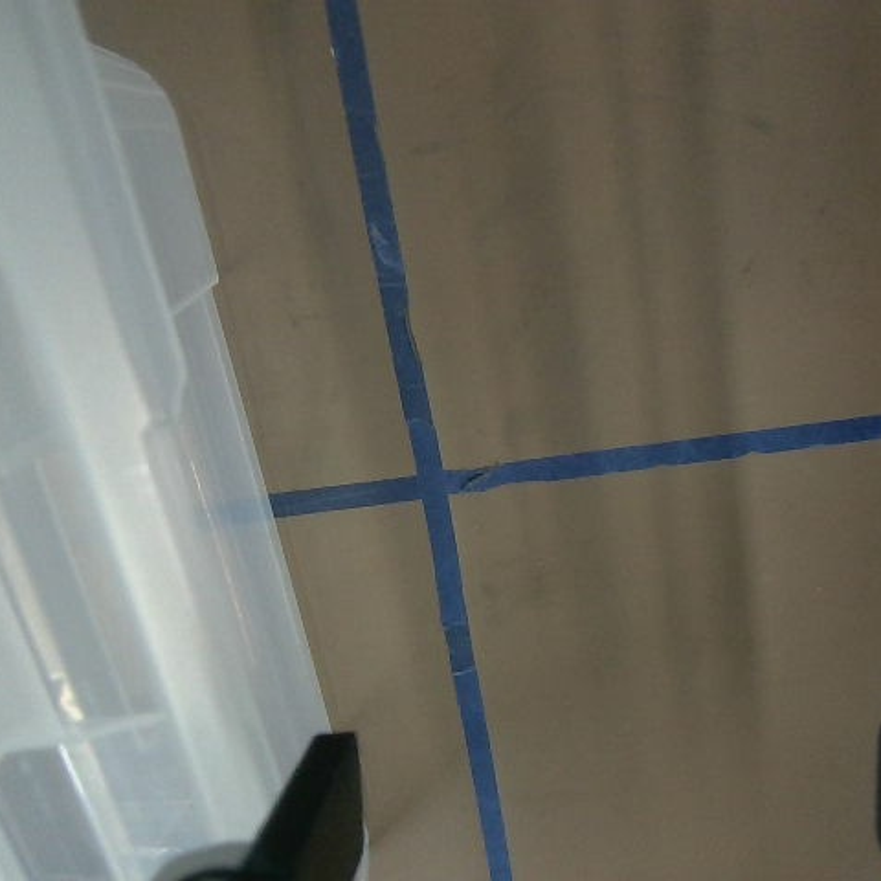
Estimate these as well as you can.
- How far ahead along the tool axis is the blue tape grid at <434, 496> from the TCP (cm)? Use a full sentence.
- The along-axis distance from the fingertips to the blue tape grid at <434, 496> works out to 16.9 cm.
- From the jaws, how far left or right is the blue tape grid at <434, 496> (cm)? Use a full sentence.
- To line the gripper up with the blue tape grid at <434, 496>, it needs to move 5.6 cm to the left.
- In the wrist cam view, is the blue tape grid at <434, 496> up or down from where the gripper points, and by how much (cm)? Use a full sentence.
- In the gripper's frame, the blue tape grid at <434, 496> sits relative to its pointing line, up or down, at 1.8 cm up.
